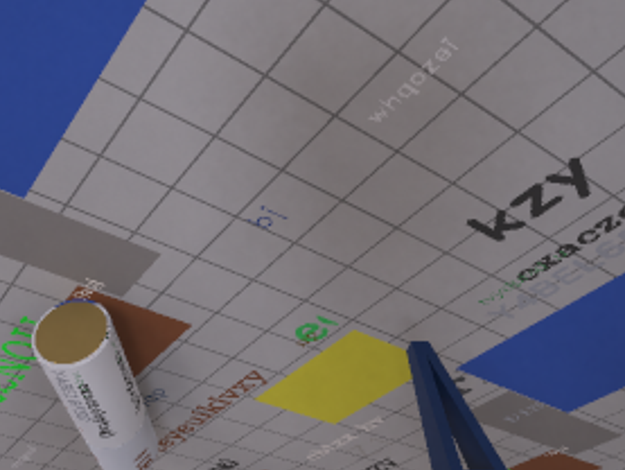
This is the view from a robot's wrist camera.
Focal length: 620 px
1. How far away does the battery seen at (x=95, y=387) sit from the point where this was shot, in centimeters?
The camera is 13.8 cm from the battery seen at (x=95, y=387).
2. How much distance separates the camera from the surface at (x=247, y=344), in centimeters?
Somewhere near 16.4 cm.
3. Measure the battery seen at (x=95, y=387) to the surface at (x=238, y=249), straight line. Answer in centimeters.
Around 4.6 cm.
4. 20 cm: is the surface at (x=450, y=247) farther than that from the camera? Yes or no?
No
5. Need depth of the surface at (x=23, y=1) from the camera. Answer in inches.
The camera is 3.4 in from the surface at (x=23, y=1).
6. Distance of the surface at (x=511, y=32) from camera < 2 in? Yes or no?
No
